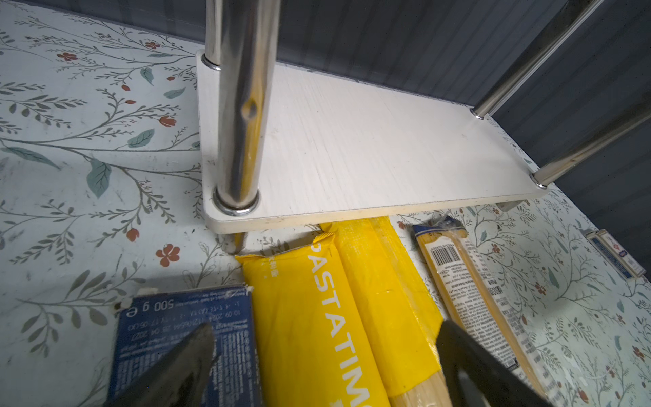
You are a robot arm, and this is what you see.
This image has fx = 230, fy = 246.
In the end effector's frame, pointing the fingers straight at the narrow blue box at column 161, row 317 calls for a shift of 9.4 cm to the left and 2.6 cm down.
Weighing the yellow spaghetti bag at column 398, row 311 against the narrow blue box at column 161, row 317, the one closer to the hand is the narrow blue box.
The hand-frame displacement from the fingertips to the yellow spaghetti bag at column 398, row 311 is 6.3 cm to the right, 7.7 cm down and 7.3 cm forward.
